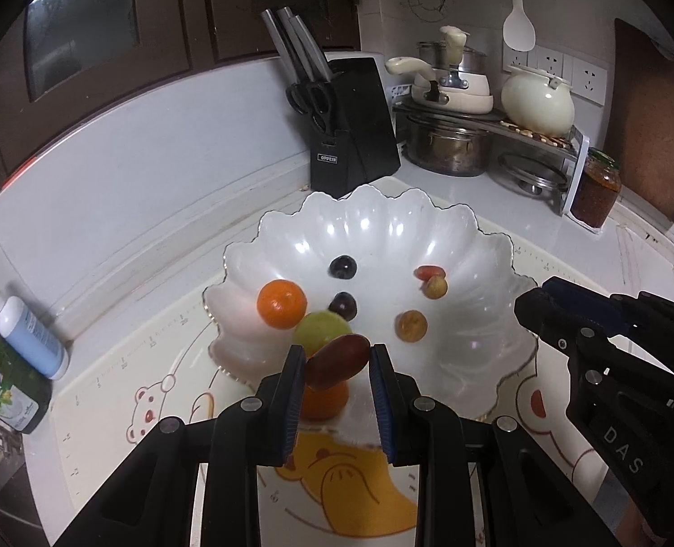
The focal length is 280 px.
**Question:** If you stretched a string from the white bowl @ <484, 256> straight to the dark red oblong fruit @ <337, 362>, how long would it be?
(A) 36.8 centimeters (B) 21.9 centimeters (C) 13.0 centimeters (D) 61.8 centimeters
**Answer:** (B)

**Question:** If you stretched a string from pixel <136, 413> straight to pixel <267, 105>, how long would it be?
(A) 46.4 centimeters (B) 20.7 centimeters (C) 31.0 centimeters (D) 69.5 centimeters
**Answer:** (A)

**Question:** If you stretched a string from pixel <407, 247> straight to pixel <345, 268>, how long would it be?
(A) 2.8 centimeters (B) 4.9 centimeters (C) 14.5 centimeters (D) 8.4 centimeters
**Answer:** (D)

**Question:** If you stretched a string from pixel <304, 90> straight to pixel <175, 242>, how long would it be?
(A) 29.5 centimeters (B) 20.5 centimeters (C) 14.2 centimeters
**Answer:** (A)

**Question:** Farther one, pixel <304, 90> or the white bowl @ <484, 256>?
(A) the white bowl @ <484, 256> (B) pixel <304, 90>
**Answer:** (B)

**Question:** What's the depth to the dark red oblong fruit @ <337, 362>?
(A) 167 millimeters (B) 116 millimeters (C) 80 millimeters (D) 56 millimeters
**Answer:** (B)

